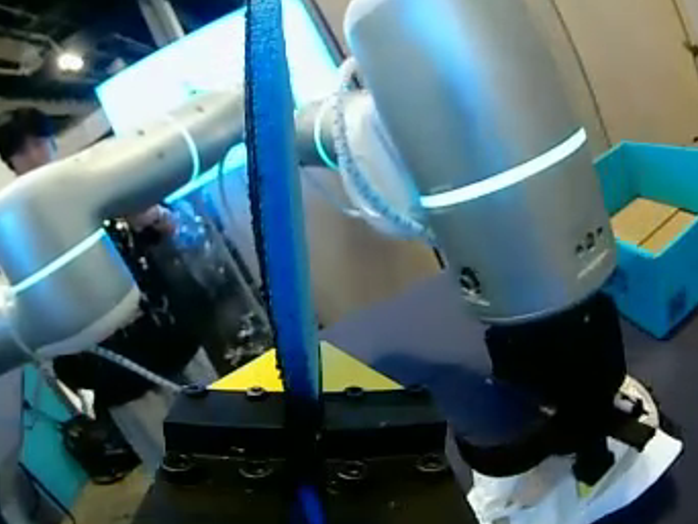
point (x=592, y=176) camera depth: 18.6 cm
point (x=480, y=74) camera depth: 16.6 cm
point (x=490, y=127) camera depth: 17.2 cm
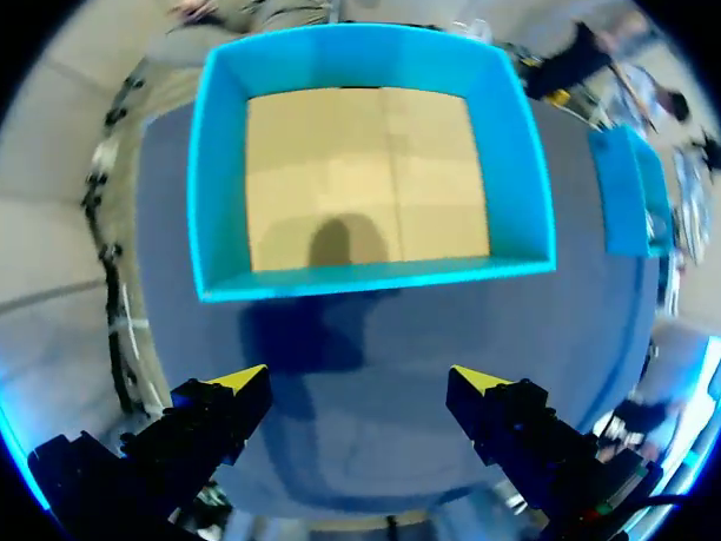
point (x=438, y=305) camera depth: 36.0 cm
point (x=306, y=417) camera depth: 36.2 cm
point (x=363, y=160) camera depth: 32.8 cm
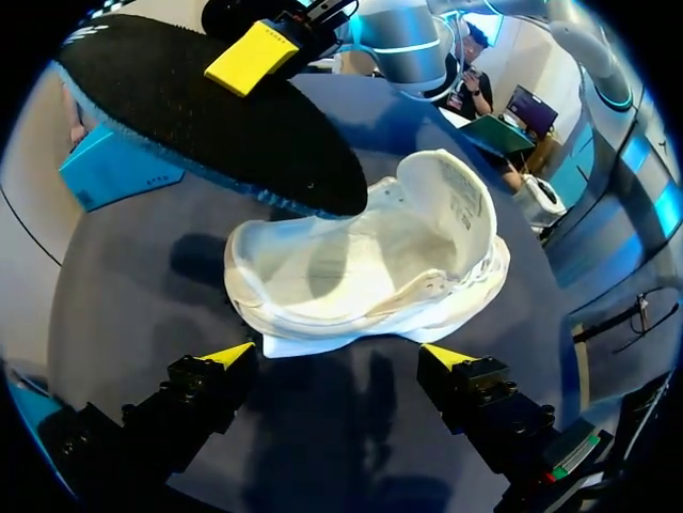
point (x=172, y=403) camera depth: 4.0 cm
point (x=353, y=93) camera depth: 53.3 cm
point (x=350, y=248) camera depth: 19.3 cm
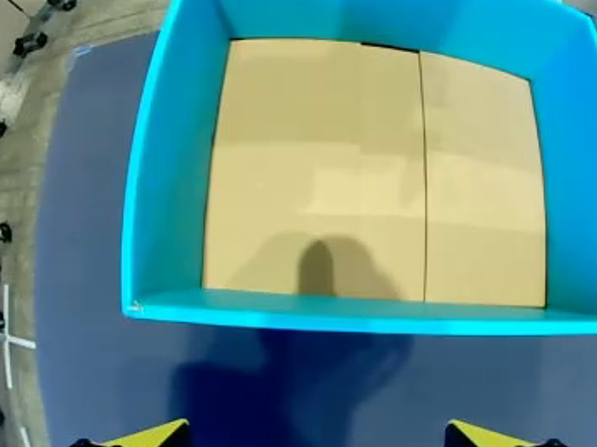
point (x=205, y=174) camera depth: 33.2 cm
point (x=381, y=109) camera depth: 34.5 cm
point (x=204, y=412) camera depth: 31.0 cm
